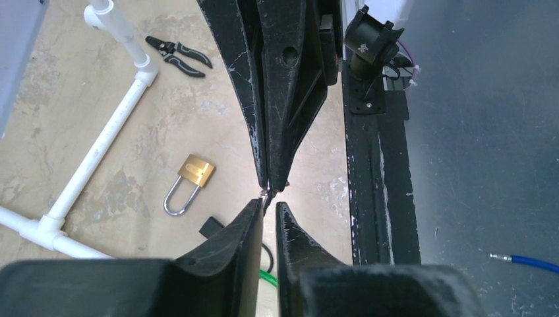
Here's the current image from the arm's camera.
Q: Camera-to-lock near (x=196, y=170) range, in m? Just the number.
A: 0.522
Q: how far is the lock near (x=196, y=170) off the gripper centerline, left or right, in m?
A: left by 0.152
